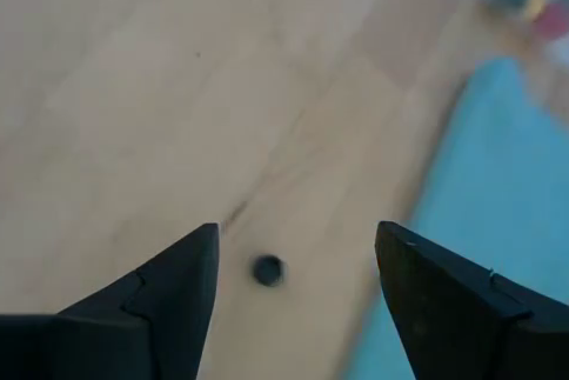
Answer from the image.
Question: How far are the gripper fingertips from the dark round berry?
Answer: Around 9 cm, I'd say.

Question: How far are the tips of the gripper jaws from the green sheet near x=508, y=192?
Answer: 22 cm away.

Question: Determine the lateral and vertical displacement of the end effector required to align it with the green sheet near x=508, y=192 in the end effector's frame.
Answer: The gripper should go 16 cm right and 4 cm down.

